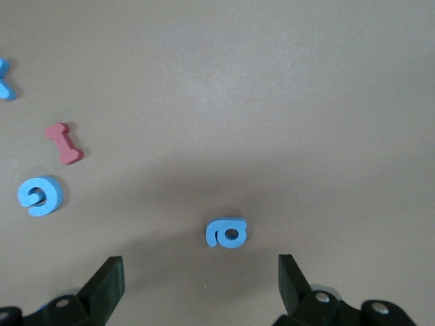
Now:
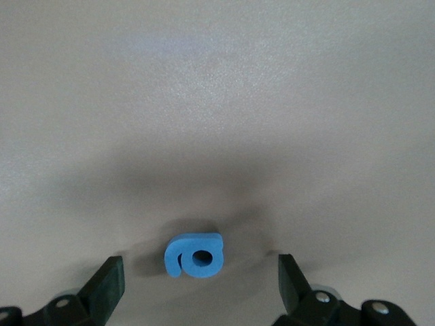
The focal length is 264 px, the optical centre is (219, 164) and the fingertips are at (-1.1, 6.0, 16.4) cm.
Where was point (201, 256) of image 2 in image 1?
[231, 232]
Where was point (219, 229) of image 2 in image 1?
[244, 215]
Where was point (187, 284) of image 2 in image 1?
[220, 252]
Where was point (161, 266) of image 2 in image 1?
[203, 239]
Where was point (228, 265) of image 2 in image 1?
[250, 240]
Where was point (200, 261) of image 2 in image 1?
[230, 236]
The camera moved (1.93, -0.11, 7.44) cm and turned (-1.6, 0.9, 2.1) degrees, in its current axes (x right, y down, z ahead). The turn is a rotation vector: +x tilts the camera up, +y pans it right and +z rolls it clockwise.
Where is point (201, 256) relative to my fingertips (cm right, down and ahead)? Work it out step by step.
Match in image 1: (231, 232)
Lens distortion: small
With the camera's turn undone = (231, 232) rotated by (1.6, -0.9, -2.1) degrees = (229, 224)
Disparity in y = 224 - 256 = -32 px
Pixels from centre = 224 - 164 = 60 px
Depth = (focal length * move down - pixels from centre * move ahead) / disparity = (264 * (-0.11) - 60 * 7.44) / (-32) = (-29.04 - 446.4) / (-32) = -475.44 / (-32) = 14.9 cm
Right of the camera = (x - centre x) * depth / focal length = (201 - 219) * 14.9 / 264 = -1.0 cm
Down from the camera = (y - centre y) * depth / focal length = (256 - 164) * 14.9 / 264 = 5.2 cm
From the fingertips = (right, down, depth) - fingertips = (-1.0, 5.2, 14.9) - (-1.1, 6.0, 16.4) = (0.1, -0.8, -1.5) cm
Would the fingertips close on that exact spot? yes
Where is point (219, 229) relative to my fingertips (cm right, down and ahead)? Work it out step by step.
Match in image 1: (244, 215)
Lens distortion: small
With the camera's turn undone = (244, 215) rotated by (1.6, -0.9, -2.1) degrees = (241, 206)
Disparity in y = 206 - 229 = -23 px
Pixels from centre = 206 - 164 = 42 px
Depth = (focal length * move down - pixels from centre * move ahead) / disparity = (264 * (-0.11) - 42 * 7.44) / (-23) = (-29.04 - 312.48) / (-23) = -341.52 / (-23) = 14.8 cm
Right of the camera = (x - centre x) * depth / focal length = (219 - 219) * 14.8 / 264 = 0.0 cm
Down from the camera = (y - centre y) * depth / focal length = (229 - 164) * 14.8 / 264 = 3.6 cm
From the fingertips = (right, down, depth) - fingertips = (0.0, 3.6, 14.8) - (-1.1, 6.0, 16.4) = (1.1, -2.4, -1.6) cm
Would the fingertips close on that exact spot? no
